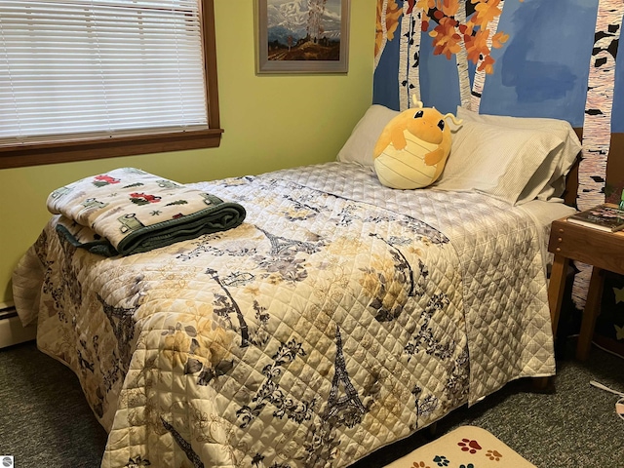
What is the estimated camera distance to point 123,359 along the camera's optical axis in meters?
1.34

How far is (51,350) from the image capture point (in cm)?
203

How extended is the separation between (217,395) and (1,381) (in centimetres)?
138

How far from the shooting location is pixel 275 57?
2703 millimetres

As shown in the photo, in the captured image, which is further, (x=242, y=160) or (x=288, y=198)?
(x=242, y=160)

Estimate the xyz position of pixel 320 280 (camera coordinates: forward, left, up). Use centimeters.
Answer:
(141, -2, -13)

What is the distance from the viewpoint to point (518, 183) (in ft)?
6.72

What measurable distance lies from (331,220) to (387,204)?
323 mm

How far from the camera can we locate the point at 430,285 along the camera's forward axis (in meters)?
1.61

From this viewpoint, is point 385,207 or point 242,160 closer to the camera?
point 385,207

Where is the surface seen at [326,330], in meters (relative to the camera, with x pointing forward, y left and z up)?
(1.38, -0.04, -0.26)

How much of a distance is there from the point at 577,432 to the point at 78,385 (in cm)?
189

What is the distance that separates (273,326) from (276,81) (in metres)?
1.82

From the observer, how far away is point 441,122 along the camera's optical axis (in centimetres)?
219

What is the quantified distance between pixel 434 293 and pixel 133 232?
0.97 metres

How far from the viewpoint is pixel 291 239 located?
5.46ft

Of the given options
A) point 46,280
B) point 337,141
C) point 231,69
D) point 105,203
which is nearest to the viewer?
point 105,203

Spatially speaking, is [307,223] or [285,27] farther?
[285,27]

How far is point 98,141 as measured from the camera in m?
2.32

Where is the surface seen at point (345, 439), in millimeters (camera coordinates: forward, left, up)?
(1456, -97, -594)

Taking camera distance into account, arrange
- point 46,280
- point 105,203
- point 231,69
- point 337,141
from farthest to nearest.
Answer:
point 337,141 → point 231,69 → point 46,280 → point 105,203

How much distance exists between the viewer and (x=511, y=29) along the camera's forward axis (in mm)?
2312

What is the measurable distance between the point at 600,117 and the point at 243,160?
1.72 meters
